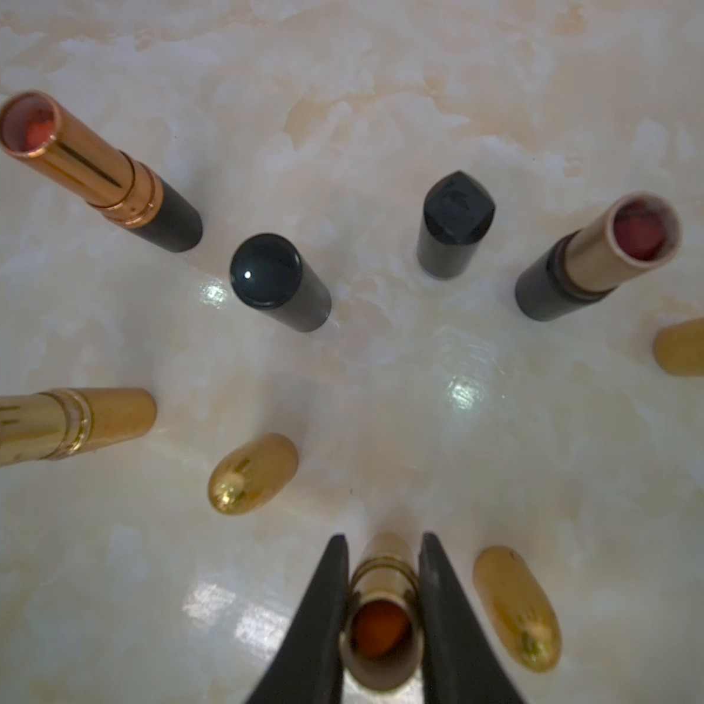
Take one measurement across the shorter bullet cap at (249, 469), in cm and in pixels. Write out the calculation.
Actual size ≈ 1.8 cm
Edge pixels: (237, 449), (268, 500)
Apparent size = √((268 − 237)² + (500 − 449)²) = 60 px
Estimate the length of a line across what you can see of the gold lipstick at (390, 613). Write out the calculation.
Actual size ≈ 1.4 cm
Edge pixels: (348, 605), (421, 619)
Apparent size = √((421 − 348)² + (619 − 605)²) = 74 px
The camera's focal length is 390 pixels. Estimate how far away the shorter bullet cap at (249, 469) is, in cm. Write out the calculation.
Depth = focal length × actual size ÷ apparent size = 390 × 1.8 ÷ 60 = 11.7 cm
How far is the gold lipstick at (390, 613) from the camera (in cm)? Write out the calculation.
Depth = focal length × actual size ÷ apparent size = 390 × 1.4 ÷ 74 = 7.4 cm
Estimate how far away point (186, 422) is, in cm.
14.8
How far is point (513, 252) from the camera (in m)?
0.151
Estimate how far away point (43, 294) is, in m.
0.156
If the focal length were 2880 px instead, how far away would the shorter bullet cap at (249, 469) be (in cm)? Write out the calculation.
Depth = focal length × actual size ÷ apparent size = 2880 × 1.8 ÷ 60 = 86.4 cm
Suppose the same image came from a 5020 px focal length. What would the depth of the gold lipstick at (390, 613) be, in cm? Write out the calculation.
Depth = focal length × actual size ÷ apparent size = 5020 × 1.4 ÷ 74 = 95.0 cm
